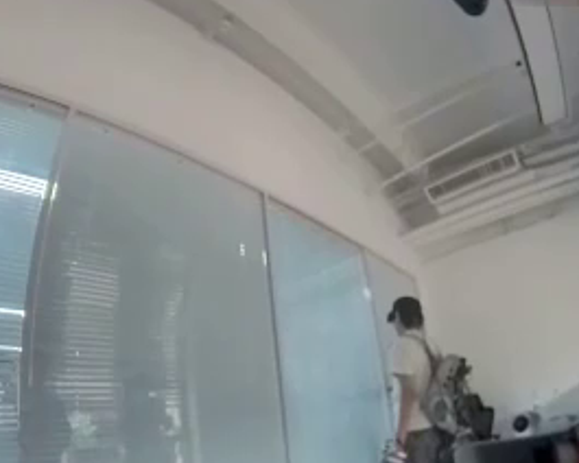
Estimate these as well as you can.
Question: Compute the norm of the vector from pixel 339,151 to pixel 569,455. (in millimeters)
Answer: 2984 mm

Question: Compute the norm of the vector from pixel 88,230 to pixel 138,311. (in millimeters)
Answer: 340 mm

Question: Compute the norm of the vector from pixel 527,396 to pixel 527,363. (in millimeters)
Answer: 285 mm

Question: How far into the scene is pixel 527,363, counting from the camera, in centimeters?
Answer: That's 228.8 cm.

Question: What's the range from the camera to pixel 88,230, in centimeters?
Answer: 110.0 cm, roughly.

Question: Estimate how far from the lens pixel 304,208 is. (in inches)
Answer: Maybe 84.8 in.

